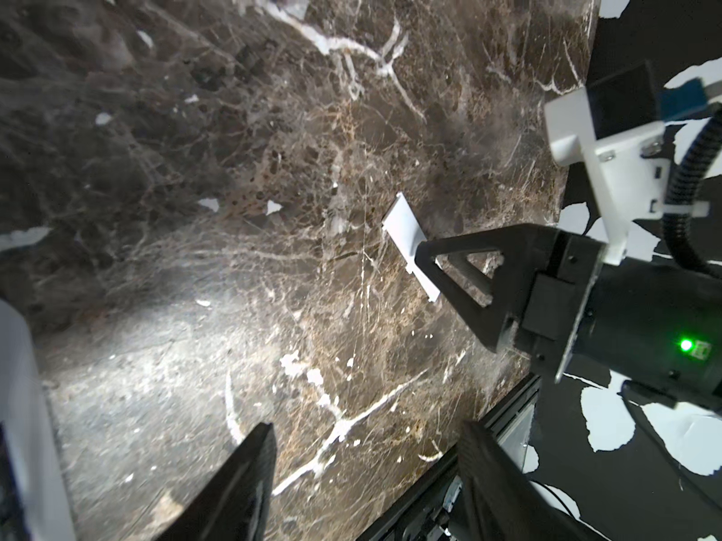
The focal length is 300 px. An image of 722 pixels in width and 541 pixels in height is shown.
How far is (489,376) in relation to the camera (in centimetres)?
39.1

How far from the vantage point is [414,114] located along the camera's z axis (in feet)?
0.648

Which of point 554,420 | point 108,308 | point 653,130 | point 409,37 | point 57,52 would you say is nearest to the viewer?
point 57,52

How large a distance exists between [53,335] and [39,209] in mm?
39

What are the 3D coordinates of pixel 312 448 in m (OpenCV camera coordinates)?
(-0.031, 0.108, 0.199)

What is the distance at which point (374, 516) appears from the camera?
0.886ft

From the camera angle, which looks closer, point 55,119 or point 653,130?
point 55,119

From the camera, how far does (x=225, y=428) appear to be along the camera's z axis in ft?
0.506

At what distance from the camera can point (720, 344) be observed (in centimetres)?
12.4

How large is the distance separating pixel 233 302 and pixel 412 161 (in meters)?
0.141

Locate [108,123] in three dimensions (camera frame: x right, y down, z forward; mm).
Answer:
(-84, -46, 100)

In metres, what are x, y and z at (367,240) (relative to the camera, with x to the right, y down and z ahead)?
(0.004, -0.019, 0.193)

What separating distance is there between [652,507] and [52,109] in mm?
785

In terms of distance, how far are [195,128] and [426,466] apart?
0.341 m

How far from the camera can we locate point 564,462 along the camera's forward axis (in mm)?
565

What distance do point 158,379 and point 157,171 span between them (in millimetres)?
79

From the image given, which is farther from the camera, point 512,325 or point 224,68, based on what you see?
point 512,325

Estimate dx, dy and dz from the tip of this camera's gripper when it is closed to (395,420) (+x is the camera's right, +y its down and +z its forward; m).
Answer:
(0.029, 0.071, 0.165)

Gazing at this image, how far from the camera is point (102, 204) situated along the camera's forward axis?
0.340 ft

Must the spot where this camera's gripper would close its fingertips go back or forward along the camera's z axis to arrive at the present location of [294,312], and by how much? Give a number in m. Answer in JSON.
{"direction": "forward", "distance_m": 0.070}

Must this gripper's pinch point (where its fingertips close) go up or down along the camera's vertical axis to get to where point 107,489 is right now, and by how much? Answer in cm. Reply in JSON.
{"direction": "down", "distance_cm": 3.4}

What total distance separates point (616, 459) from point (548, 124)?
0.597 metres

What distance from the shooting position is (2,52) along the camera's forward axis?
3.24 inches

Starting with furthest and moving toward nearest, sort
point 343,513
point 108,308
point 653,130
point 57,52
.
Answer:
point 343,513
point 653,130
point 108,308
point 57,52

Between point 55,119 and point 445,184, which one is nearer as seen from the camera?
point 55,119

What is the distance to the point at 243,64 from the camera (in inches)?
4.86

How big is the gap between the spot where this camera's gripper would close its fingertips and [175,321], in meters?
0.088
